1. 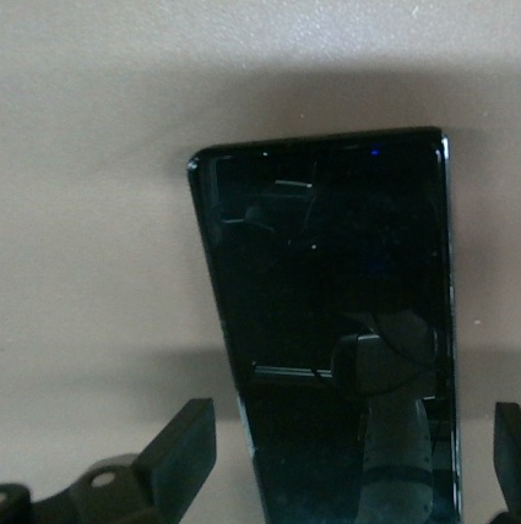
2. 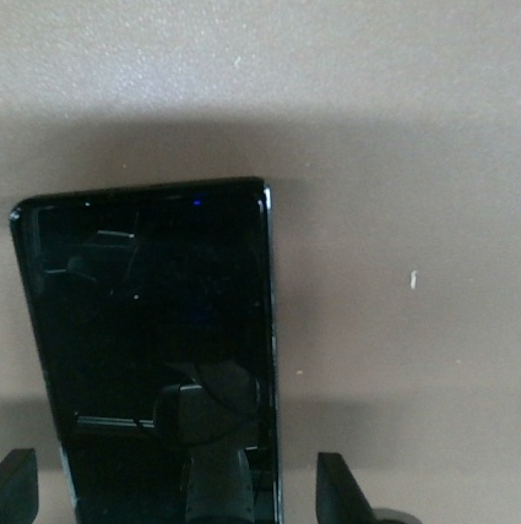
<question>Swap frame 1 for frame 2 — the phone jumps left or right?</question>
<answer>Left.</answer>
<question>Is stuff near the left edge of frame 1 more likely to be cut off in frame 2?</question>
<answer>Yes.</answer>
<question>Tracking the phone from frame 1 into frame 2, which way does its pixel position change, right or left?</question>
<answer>Left.</answer>
